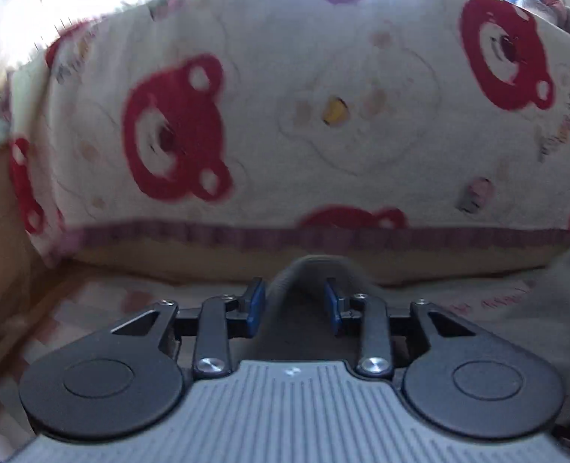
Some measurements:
Point (481, 338) or point (423, 171): which one is farther away from the camera?

point (423, 171)

Looking from the camera, how much further away is point (94, 301) than point (421, 149), in cm?

8.9 cm

Estimate the distance between the camera and point (514, 177). [cm]

39.5 cm

Distance of point (353, 116) from camera < 50 cm?

yes

How far away does point (414, 264) sit from the point where this was shot, in cm?

50.8 cm

Tell me how far it is between point (423, 171) and point (481, 338). [cm]

39.7 cm

